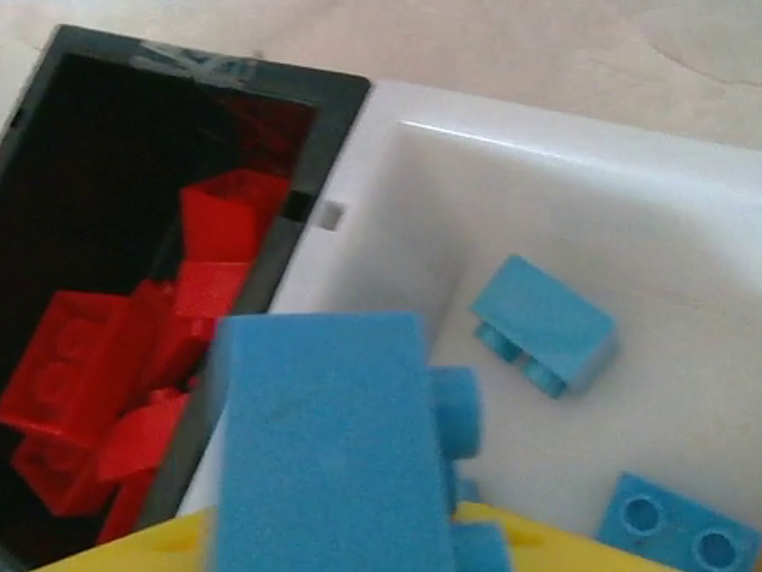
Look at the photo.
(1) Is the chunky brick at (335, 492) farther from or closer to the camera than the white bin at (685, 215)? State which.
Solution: closer
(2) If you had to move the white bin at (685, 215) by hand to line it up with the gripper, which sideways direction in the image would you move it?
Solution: left
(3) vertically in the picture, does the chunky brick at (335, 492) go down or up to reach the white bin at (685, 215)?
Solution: up
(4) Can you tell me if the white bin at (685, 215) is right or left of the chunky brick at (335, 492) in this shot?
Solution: right
